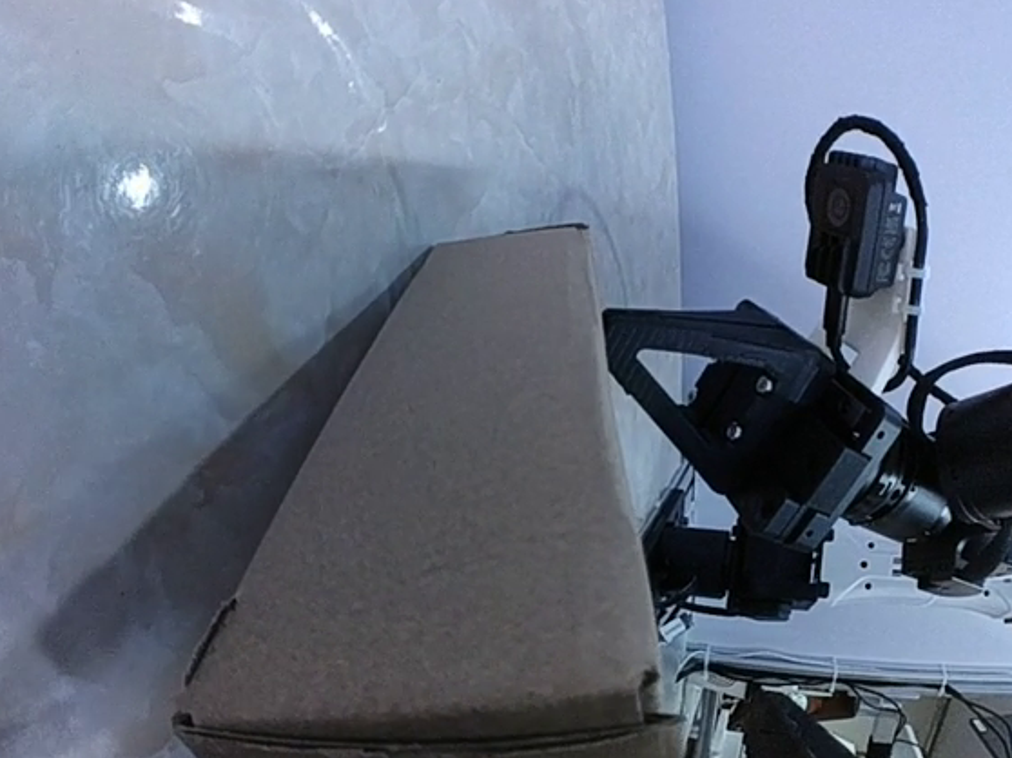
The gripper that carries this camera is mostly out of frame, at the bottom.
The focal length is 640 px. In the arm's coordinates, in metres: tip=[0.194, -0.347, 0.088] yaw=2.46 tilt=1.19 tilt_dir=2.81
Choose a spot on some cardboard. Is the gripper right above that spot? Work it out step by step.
Cardboard: pixel (425, 671)
Spot straight below the gripper: (196, 632)
Error right in the picture ≈ -0.031 m, ignoring height (the point only appears right of the landing spot because of the viewpoint)
Error up in the picture ≈ 0.030 m, ignoring height (the point only appears below the landing spot because of the viewpoint)
Picture right, in the arm's axes = (cos(yaw), sin(yaw)) = (cos(2.46), sin(2.46)) = (-0.777, 0.630)
Picture up, in the arm's axes = (-sin(yaw), cos(yaw)) = (-0.630, -0.777)
Move = error right × picture right + error up × picture up = -0.031 × (-0.777, 0.630) + 0.030 × (-0.630, -0.777) = (0.005, -0.043) m
Goal = tip + move = (0.194, -0.347) + (0.005, -0.043) = (0.199, -0.390) m
Length of the move = √(0.005² + (-0.043)²) = 0.043 m
Lined up (within 0.02 m)? 0.043 ≥ 0.02, so no
